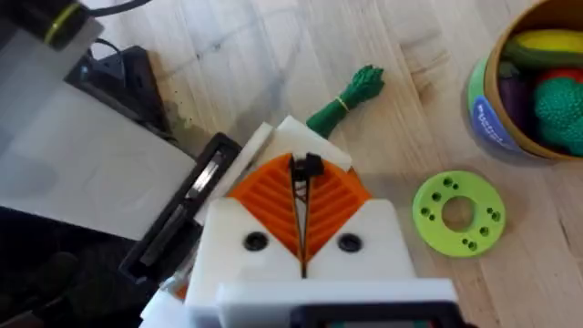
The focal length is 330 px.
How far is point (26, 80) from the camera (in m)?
0.11
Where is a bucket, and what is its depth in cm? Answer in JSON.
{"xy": [528, 87], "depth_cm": 29.9}
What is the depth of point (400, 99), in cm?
37.5
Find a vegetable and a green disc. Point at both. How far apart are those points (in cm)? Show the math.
Vegetable: at (345, 97), depth ≈ 35.9 cm
Green disc: at (455, 214), depth ≈ 35.5 cm
Difference in the image plane ≈ 17.2 cm
Depth difference = 35.9 − 35.5 = 0.4 cm
Distance = √(difference in the image plane² + depth difference²) = √(17.2² + 0.4²) = 17.2 cm
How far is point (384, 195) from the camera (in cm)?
37.1
